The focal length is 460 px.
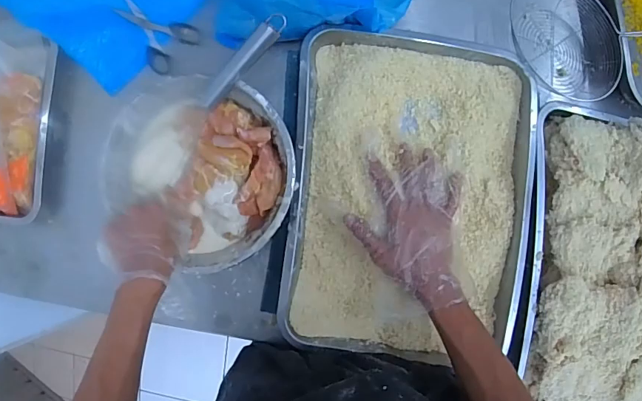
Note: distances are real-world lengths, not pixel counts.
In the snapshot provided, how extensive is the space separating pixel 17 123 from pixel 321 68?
44.8 cm

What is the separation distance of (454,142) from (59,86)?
57.3cm

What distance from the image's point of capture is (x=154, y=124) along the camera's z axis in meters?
0.539

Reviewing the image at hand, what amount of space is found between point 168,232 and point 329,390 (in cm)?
24.9

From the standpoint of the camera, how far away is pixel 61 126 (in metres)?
0.608

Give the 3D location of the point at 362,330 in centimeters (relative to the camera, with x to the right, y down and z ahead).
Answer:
(5.5, 15.7, 55.0)

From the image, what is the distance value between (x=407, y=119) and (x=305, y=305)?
0.873 ft

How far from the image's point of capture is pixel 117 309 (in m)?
0.399

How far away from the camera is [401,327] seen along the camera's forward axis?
1.754 feet

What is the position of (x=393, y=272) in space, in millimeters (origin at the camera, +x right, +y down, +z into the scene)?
(83, 77, 501)

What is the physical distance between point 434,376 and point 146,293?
32.0 cm

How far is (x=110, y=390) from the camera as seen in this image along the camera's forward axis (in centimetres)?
34.2

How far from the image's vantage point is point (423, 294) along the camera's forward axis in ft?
1.577

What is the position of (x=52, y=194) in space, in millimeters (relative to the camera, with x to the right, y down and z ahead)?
(-401, -22, 603)

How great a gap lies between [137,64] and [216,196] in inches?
9.46

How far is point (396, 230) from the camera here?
498mm

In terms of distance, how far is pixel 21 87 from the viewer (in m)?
0.564

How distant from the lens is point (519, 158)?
21.00 inches
